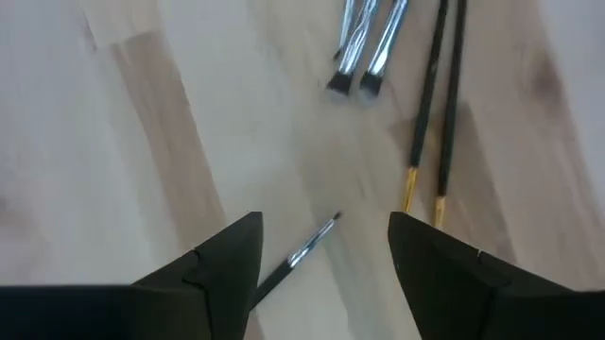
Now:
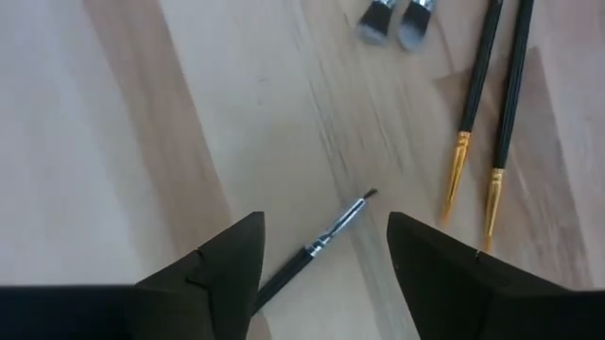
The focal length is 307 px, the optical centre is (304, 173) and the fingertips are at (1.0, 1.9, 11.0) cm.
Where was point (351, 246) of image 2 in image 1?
[325, 258]
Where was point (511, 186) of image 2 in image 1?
[454, 211]
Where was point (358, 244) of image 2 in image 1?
[330, 257]
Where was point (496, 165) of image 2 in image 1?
[440, 195]
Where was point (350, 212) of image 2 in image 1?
[323, 229]
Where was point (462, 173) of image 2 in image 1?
[413, 199]
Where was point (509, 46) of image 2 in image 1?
[445, 101]
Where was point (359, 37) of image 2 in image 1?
[328, 96]
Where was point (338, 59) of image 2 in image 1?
[313, 111]
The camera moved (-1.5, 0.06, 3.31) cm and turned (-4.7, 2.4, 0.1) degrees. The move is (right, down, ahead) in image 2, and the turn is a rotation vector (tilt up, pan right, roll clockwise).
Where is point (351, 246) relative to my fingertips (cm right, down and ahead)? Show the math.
Same point in image 1: (325, 258)
Lens distortion: small
Corrected for the turn = (325, 258) rotated by (4.7, -2.4, -0.1) degrees = (312, 231)
Disparity in x = 312 − 351 = -39 px
Pixels from centre = 312 − 304 = 8 px
Depth = (focal length × move right − pixels from centre × move ahead) ÷ disparity = (307 × (-1.5) − 8 × 3.31) ÷ (-39) = (-460.5 − 26.48) ÷ (-39) = -486.98 ÷ (-39) = 12.5 cm
Right of the camera = (x − centre x) × depth ÷ focal length = (351 − 304) × 12.5 ÷ 307 = 1.9 cm
Down from the camera = (y − centre y) × depth ÷ focal length = (246 − 173) × 12.5 ÷ 307 = 3.0 cm
From the fingertips = (right, down, depth) − fingertips = (1.9, 3.0, 12.5) − (1.0, 1.9, 11.0) = (0.9, 1.1, 1.5) cm
Would closing now pinch that exact spot? maybe
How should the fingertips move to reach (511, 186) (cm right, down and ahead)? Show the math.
Same point in image 1: (454, 211)
Lens distortion: small
Corrected for the turn = (454, 211) rotated by (4.7, -2.4, -0.1) degrees = (437, 185)
Disparity in x = 437 − 511 = -74 px
Pixels from centre = 437 − 304 = 133 px
Depth = (focal length × move right − pixels from centre × move ahead) ÷ disparity = (307 × (-1.5) − 133 × 3.31) ÷ (-74) = (-460.5 − 440.23) ÷ (-74) = -900.73 ÷ (-74) = 12.2 cm
Right of the camera = (x − centre x) × depth ÷ focal length = (511 − 304) × 12.2 ÷ 307 = 8.2 cm
Down from the camera = (y − centre y) × depth ÷ focal length = (186 − 173) × 12.2 ÷ 307 = 0.5 cm
From the fingertips = (right, down, depth) − fingertips = (8.2, 0.5, 12.2) − (1.0, 1.9, 11.0) = (7.2, -1.4, 1.2) cm
Would closing now pinch that exact spot? no
